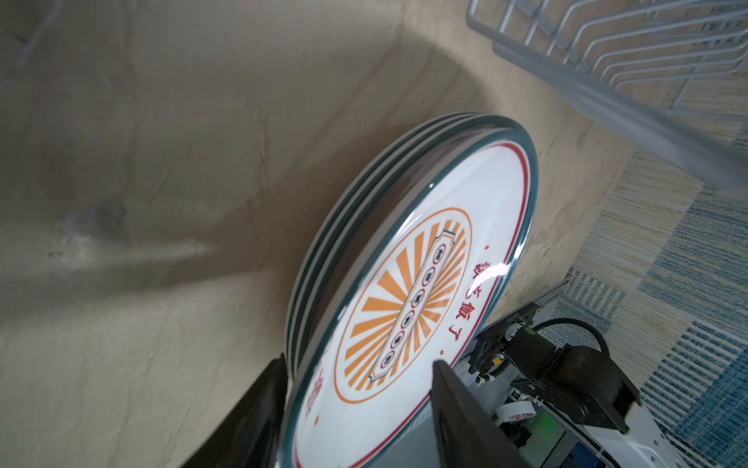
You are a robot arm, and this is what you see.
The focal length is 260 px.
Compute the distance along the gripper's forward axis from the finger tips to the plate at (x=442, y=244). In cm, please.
Around 7.5 centimeters to go.
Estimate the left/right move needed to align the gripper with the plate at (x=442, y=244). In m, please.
0.052 meters right to line up with the plate at (x=442, y=244).
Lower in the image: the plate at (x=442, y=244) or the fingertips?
The fingertips are lower in the image.
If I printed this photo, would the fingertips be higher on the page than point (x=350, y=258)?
No.
